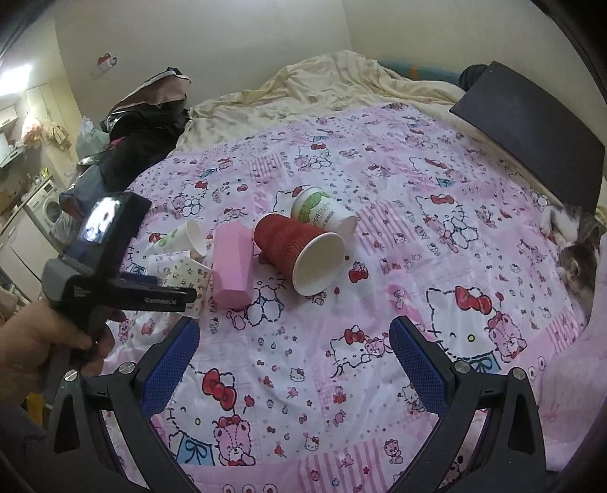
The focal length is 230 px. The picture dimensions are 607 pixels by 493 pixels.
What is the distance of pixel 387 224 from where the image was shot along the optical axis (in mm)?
341

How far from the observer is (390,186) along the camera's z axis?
409 mm

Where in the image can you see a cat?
(577, 254)

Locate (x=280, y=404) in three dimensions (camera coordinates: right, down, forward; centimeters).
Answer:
(-1.4, 16.2, 21.0)

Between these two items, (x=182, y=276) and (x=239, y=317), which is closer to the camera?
(x=182, y=276)

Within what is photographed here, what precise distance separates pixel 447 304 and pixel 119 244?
13.39 inches

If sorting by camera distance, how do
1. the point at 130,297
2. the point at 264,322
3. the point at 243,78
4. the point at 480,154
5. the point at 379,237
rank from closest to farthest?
the point at 130,297
the point at 264,322
the point at 379,237
the point at 480,154
the point at 243,78

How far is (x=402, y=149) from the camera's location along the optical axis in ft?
1.659

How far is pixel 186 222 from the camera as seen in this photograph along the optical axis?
1.187ft

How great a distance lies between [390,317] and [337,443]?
0.154 meters

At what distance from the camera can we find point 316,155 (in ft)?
1.798

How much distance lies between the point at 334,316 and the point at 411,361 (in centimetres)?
19.6

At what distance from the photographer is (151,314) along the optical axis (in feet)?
1.058

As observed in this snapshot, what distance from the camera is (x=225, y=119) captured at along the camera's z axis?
107.8 centimetres

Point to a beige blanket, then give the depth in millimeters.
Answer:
(342, 83), 1064 millimeters

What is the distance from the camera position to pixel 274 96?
1.153 metres

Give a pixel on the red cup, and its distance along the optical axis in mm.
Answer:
(300, 254), 259 mm

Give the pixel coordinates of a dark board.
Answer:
(531, 133)

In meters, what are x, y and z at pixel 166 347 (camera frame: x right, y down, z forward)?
(-0.053, 0.040, 0.081)

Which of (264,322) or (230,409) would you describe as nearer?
(230,409)

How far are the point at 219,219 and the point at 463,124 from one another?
2.424 feet
